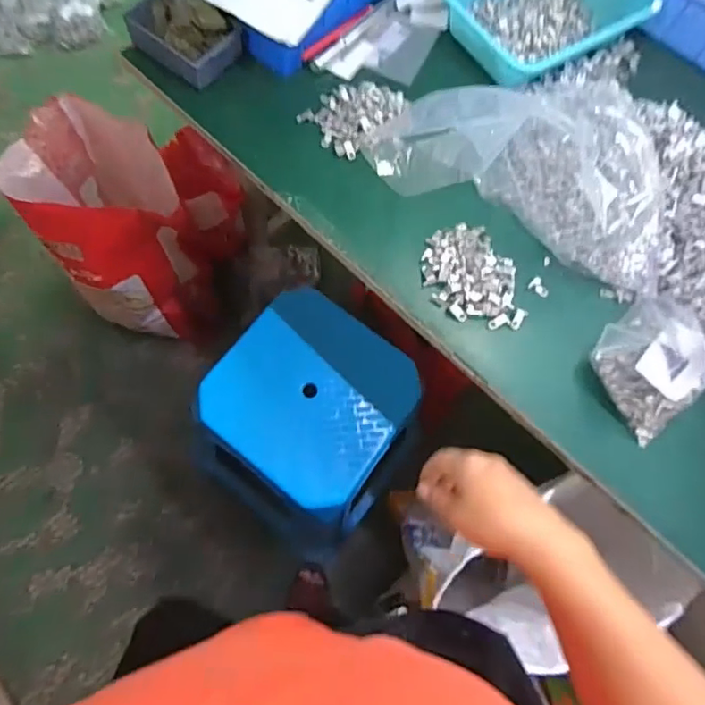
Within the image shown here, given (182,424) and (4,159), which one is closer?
(4,159)

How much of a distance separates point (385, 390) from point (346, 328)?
12.1cm

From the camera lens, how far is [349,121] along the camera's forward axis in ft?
2.30

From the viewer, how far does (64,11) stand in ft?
4.66

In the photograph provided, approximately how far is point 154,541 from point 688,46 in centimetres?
132.6

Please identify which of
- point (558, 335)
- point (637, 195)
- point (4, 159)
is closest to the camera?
point (637, 195)

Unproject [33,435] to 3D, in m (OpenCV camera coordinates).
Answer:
(-0.778, 0.198, 1.275)

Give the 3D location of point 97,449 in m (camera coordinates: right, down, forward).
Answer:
(-0.601, 0.224, 1.251)

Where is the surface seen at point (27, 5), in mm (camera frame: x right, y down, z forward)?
(-950, -1014, 1409)

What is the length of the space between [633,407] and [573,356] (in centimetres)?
11.7

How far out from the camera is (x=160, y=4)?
0.67 m

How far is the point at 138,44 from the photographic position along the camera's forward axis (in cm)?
69.5

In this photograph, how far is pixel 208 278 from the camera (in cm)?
122.8

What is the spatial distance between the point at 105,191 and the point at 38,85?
822 mm

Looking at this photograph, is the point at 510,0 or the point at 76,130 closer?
the point at 510,0

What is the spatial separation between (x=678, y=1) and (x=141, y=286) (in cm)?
100.2

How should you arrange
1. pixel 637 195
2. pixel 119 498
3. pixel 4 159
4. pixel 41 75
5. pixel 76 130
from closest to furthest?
pixel 637 195 → pixel 4 159 → pixel 76 130 → pixel 119 498 → pixel 41 75

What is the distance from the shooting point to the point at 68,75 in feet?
5.12

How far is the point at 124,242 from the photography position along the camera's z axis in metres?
0.90

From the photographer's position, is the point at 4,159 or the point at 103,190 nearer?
the point at 4,159

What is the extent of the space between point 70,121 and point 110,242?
0.25m

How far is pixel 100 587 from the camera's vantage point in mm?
1183

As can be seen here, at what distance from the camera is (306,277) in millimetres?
1353
